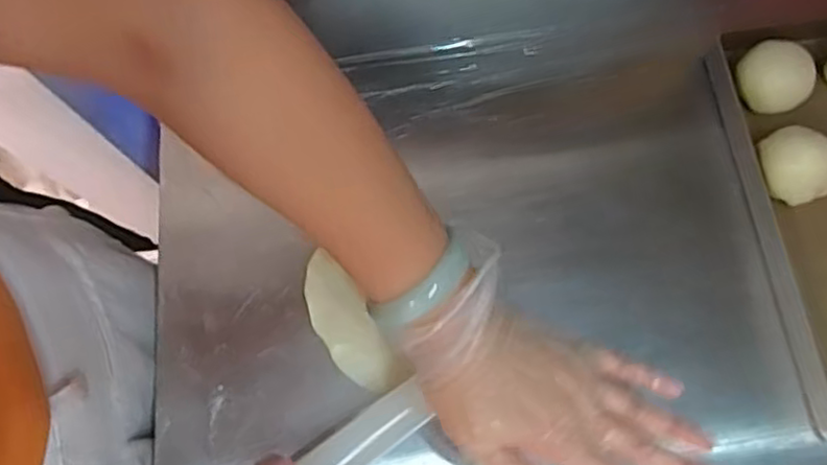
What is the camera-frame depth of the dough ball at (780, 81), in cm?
48.5
